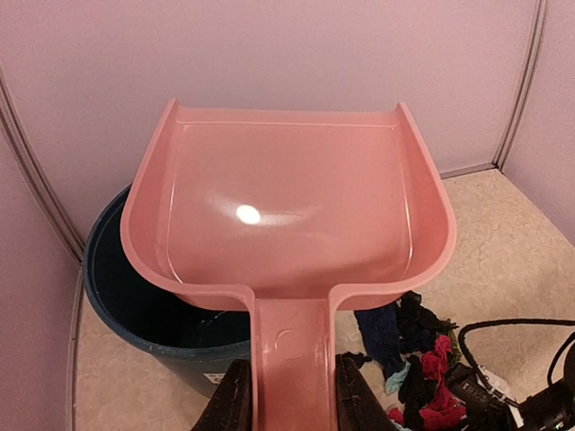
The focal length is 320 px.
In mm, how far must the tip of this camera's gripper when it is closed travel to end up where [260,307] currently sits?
25

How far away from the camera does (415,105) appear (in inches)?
25.09

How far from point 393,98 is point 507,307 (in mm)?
479

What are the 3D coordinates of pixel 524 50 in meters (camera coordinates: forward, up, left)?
(0.600, 0.441, -0.629)

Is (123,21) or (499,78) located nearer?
(123,21)

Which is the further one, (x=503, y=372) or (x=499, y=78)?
(x=499, y=78)

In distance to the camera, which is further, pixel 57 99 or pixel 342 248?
pixel 57 99

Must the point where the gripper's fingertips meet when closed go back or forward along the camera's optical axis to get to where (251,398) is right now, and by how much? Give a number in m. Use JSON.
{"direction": "back", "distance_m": 0.018}

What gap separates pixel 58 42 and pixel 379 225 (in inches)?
21.14

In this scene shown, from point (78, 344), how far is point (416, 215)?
0.584 metres

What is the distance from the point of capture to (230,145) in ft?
0.562

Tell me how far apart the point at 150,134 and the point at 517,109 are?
3.092ft

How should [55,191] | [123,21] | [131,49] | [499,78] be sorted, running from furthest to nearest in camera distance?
[499,78]
[55,191]
[131,49]
[123,21]

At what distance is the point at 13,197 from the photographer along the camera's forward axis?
0.413 m

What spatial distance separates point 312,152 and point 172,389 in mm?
424

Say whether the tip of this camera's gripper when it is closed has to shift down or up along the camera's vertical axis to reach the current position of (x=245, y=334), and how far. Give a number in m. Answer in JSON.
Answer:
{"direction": "down", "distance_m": 0.131}

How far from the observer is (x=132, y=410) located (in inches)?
14.77

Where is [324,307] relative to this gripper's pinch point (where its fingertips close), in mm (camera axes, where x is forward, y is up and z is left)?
(2, 22, -10)

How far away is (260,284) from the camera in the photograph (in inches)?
5.50

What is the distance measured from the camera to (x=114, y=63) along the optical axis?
417 mm

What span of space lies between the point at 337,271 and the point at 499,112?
2.860ft

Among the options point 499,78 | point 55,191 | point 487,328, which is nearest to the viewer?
point 487,328

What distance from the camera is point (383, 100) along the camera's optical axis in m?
0.609

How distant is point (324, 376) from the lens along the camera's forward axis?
0.082m

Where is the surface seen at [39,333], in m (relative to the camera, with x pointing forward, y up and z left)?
(0.395, -0.199, 0.423)

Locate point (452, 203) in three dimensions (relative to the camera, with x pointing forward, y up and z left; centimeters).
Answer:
(69.8, 3.1, -39.6)

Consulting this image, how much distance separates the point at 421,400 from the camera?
13.95 inches
